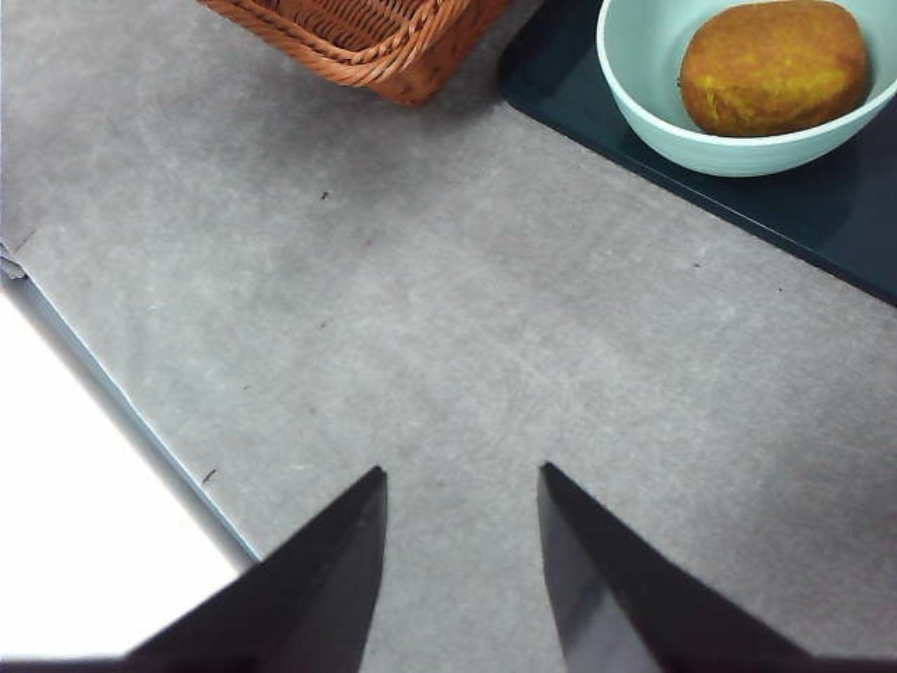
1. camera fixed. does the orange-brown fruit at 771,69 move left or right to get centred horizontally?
Left.
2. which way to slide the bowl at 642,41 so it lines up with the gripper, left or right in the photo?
Left.
